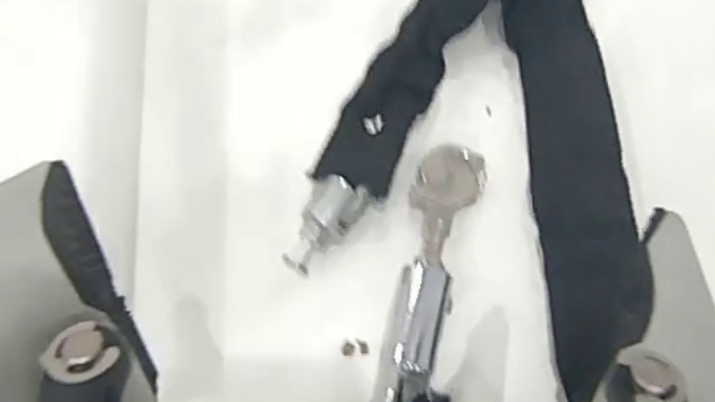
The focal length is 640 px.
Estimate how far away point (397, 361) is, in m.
0.21
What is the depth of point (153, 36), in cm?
25.3
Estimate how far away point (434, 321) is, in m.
0.21
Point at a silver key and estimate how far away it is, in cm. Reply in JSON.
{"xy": [448, 177], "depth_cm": 23.4}
